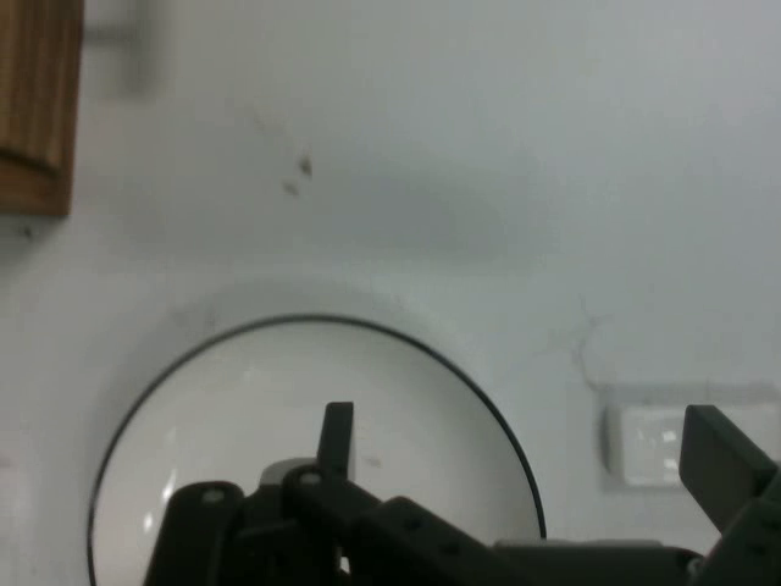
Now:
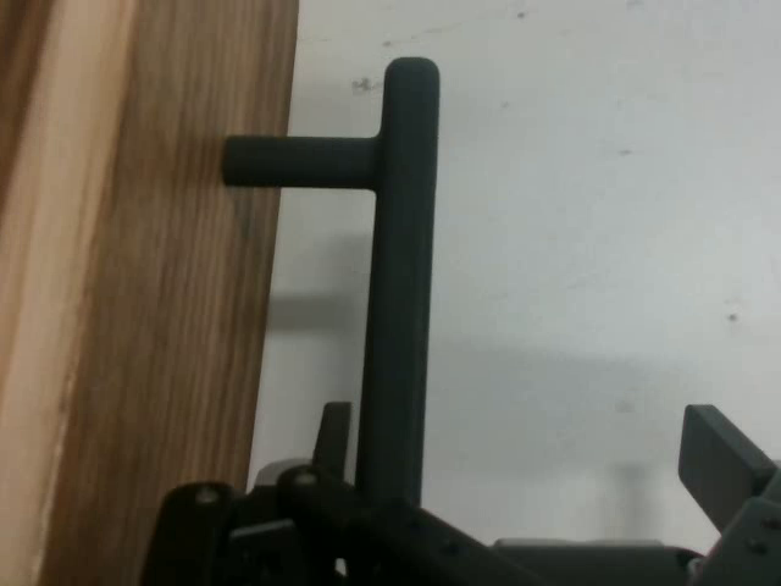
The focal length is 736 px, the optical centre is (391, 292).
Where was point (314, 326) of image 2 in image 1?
out of view
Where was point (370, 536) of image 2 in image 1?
on the gripper
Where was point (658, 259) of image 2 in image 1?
out of view
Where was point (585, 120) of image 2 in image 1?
out of view
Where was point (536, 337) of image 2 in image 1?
out of view
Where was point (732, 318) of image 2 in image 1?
out of view
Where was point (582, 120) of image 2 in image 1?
out of view
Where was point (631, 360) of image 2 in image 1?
out of view
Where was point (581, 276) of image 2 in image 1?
out of view
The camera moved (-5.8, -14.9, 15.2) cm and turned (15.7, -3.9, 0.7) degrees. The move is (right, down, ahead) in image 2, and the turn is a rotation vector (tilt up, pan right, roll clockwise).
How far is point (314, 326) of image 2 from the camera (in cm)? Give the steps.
Same point in image 1: out of view, so can't triangulate
Estimated depth ≈ 25.3 cm
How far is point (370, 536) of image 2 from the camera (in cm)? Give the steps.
Same point in image 1: it moves with the camera, so can't triangulate
Estimated depth ≈ 10.8 cm
